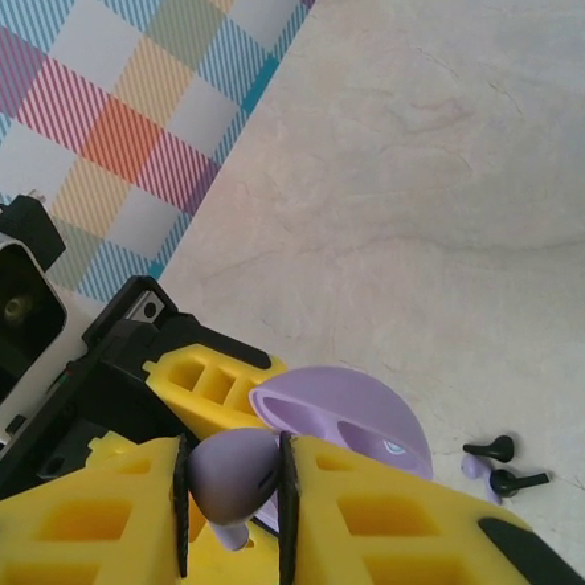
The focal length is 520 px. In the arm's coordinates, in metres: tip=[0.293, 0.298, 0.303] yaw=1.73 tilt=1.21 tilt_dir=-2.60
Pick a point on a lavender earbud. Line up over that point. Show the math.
Lavender earbud: at (233, 469)
Spot straight below the gripper: (233, 465)
Offset right in the picture: about 0.007 m
Offset up in the picture: about -0.003 m
Picture right, in the arm's axes = (cos(yaw), sin(yaw)) = (cos(1.73), sin(1.73)) = (-0.159, 0.987)
Picture up, in the arm's axes = (-sin(yaw), cos(yaw)) = (-0.987, -0.159)
Move = offset right * picture right + offset up * picture up = 0.007 * (-0.159, 0.987) + (-0.003) * (-0.987, -0.159) = (0.002, 0.007) m
Goal = tip + move = (0.293, 0.298) + (0.002, 0.007) = (0.295, 0.305) m
Distance to move = sqrt(0.002^2 + 0.007^2) = 0.007 m
Lined up before moving (within 0.02 m)? 0.007 < 0.02, so yes
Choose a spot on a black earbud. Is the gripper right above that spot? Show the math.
Black earbud: at (500, 449)
Spot straight below the gripper: (233, 465)
Offset right in the picture: about -0.047 m (as if seen from straight overhead; perspective puts the point's pixel right of the landing spot)
Offset up in the picture: about 0.063 m
Picture right, in the arm's axes = (cos(yaw), sin(yaw)) = (cos(1.73), sin(1.73)) = (-0.159, 0.987)
Picture up, in the arm's axes = (-sin(yaw), cos(yaw)) = (-0.987, -0.159)
Move = offset right * picture right + offset up * picture up = -0.047 * (-0.159, 0.987) + 0.063 * (-0.987, -0.159) = (-0.055, -0.056) m
Goal = tip + move = (0.293, 0.298) + (-0.055, -0.056) = (0.238, 0.242) m
Distance to move = sqrt((-0.055)^2 + (-0.056)^2) = 0.078 m
Lined up (within 0.02 m)? 0.078 >= 0.02, so no
